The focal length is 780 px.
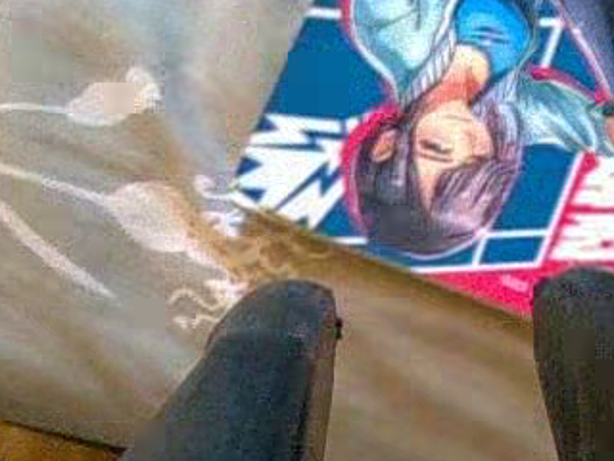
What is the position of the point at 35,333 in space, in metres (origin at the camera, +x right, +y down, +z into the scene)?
(-0.087, 0.033, 0.260)

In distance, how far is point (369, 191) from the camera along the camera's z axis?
239 mm

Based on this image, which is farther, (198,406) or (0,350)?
(0,350)

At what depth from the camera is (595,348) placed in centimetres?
7.7

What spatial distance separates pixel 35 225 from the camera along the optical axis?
0.258 m

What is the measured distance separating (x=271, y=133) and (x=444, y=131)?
0.175ft

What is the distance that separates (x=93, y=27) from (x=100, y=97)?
23 millimetres

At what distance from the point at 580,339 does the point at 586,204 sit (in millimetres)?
157

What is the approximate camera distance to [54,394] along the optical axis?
26.5 centimetres

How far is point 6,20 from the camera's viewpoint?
26.6 centimetres

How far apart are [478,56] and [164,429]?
201mm

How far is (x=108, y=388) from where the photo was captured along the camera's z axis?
260mm

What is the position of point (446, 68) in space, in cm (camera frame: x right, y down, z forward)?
(4.4, -5.1, 24.2)

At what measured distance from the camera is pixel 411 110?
241 mm

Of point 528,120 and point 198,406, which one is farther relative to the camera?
point 528,120

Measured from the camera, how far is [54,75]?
261mm

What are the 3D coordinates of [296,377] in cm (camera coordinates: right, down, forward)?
(-0.1, 1.4, 7.2)

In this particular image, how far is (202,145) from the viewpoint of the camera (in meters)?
0.252

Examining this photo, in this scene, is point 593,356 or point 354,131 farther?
point 354,131

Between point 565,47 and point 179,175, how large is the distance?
0.129 m

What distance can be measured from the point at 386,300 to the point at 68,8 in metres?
0.140
